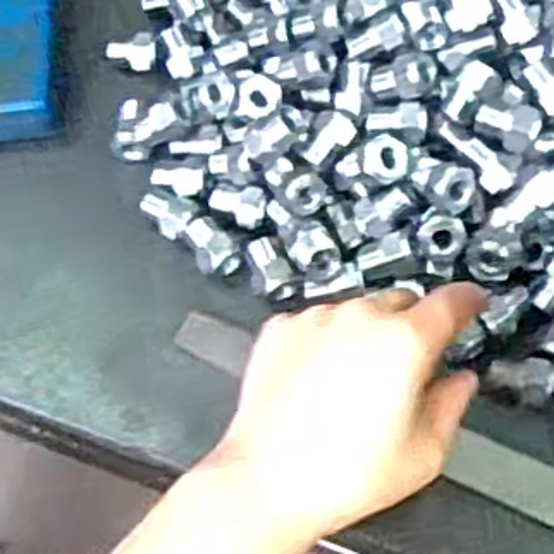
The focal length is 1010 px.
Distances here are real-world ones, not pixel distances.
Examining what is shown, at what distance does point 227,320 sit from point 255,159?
8.2 cm

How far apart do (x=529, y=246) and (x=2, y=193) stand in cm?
27.8

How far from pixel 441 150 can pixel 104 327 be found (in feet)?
0.623

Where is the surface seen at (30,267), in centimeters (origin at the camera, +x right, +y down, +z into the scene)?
(-12.8, -0.5, 53.2)

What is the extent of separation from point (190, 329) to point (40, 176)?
0.409 feet

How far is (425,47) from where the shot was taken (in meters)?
0.491

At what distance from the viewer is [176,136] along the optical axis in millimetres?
542

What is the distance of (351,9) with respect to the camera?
50.3 cm

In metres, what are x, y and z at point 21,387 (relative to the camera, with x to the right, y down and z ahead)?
(-0.124, 0.054, 0.501)

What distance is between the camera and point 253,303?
0.508m

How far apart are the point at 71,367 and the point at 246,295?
93mm

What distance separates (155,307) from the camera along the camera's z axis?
511 mm

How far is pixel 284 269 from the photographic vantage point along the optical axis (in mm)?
494

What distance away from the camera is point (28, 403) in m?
0.499

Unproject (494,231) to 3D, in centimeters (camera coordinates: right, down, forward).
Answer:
(10.3, -2.2, 47.8)

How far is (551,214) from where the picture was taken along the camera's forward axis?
469mm

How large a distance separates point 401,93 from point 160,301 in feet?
0.518

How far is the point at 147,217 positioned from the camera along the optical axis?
526mm
